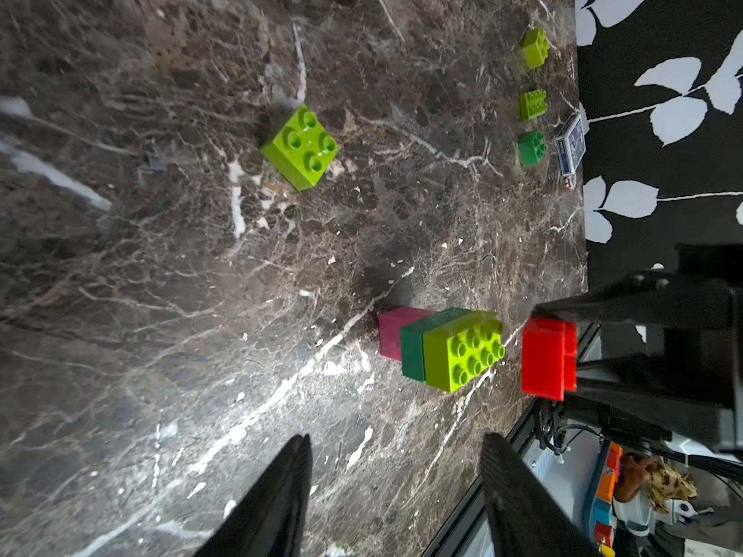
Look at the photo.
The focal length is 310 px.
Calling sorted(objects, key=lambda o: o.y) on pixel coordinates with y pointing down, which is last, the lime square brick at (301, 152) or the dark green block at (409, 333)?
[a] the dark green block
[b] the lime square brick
a
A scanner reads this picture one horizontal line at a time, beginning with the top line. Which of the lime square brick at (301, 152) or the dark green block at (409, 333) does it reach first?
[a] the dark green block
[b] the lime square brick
b
